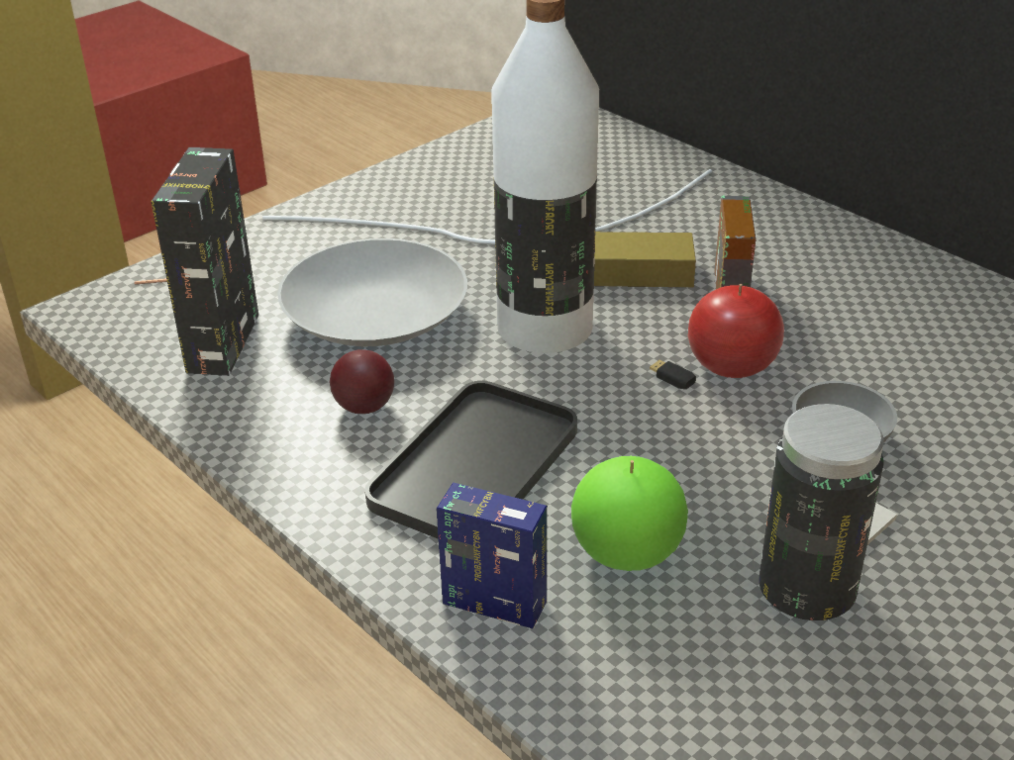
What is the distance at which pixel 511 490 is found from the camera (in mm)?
1013

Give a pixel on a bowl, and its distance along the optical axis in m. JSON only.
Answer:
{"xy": [372, 291], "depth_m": 1.246}

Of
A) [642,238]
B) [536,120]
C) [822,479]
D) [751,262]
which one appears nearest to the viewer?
[822,479]

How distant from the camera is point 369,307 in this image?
1223 mm

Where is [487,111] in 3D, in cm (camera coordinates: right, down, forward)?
(-5.5, -76.7, 371.0)

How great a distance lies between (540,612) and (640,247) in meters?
0.460

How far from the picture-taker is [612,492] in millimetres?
904

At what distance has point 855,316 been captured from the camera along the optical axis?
47.46 inches

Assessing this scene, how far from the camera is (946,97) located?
1222mm

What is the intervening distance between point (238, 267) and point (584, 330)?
1.028 ft

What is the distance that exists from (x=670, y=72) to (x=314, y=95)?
8.248 feet

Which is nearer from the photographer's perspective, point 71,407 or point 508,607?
point 508,607

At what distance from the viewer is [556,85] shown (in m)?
1.025

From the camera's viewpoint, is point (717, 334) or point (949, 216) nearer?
point (717, 334)

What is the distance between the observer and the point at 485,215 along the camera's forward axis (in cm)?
136.9

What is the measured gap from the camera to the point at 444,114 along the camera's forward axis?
3.699m

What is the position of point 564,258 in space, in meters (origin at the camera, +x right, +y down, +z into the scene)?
(0.049, -0.104, 1.111)

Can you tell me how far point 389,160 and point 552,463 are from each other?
22.09 inches
